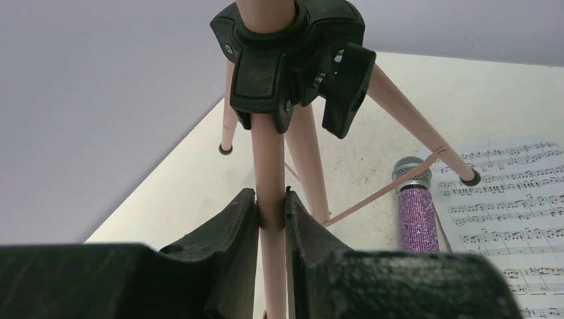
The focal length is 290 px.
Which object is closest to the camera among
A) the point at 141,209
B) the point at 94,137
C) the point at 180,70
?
the point at 94,137

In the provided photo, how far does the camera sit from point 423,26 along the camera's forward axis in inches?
24.37

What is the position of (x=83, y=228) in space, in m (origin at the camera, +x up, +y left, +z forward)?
(-0.112, 0.337, 0.488)

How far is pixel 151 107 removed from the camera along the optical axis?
21.18 inches

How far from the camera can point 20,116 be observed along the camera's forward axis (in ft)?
1.246

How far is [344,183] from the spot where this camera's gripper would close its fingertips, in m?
0.316

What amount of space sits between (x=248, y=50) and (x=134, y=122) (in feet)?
1.584

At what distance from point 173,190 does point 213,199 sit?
0.087 metres

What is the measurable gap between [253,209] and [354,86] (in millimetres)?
61

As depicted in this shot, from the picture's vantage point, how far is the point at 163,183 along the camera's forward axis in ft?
1.763

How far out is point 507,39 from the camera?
0.559 metres

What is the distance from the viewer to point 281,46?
0.102 meters

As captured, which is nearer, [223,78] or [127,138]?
[127,138]

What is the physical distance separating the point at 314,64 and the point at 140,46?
0.487m

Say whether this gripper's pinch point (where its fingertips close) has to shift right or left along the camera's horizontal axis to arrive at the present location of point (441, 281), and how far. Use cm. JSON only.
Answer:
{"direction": "right", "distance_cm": 2.2}

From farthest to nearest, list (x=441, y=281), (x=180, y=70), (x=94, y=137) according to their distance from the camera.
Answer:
(x=180, y=70) → (x=94, y=137) → (x=441, y=281)

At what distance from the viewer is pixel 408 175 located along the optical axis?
0.375 meters

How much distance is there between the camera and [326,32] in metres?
0.104

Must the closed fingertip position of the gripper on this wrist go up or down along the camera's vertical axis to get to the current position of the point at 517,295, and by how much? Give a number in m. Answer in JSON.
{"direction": "down", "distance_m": 0.123}

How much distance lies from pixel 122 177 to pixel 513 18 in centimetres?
78.3

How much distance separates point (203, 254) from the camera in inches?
2.65

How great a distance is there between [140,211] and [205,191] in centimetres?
12.3

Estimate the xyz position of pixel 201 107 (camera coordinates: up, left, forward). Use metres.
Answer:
(0.124, 0.174, 0.638)

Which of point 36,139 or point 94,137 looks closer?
point 36,139

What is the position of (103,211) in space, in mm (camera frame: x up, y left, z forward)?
(-86, 316, 509)

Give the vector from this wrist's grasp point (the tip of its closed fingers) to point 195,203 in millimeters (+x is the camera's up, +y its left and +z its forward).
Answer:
(-52, 138, 339)

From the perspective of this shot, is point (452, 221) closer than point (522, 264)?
No
